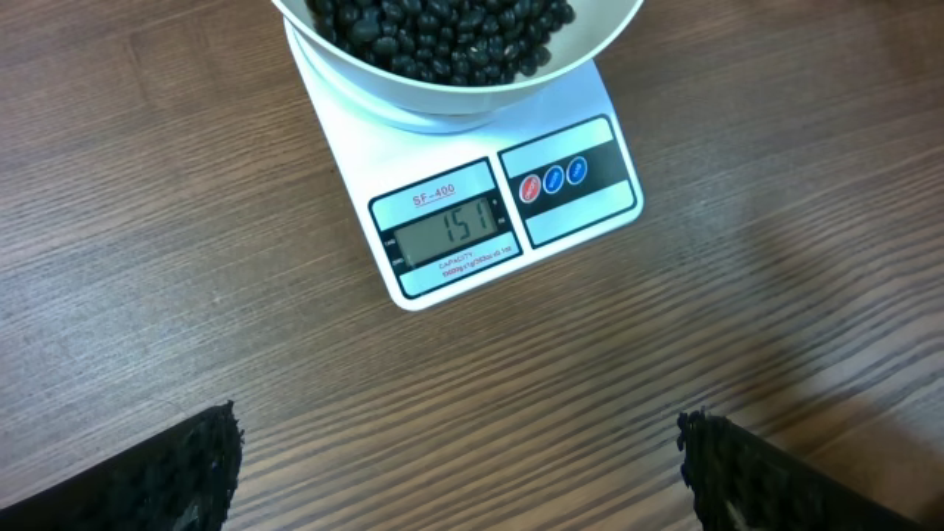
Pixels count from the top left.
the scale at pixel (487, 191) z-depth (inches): 10
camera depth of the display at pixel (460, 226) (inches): 10
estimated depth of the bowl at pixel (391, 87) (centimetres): 18
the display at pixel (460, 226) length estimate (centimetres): 5
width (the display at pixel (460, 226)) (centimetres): 2
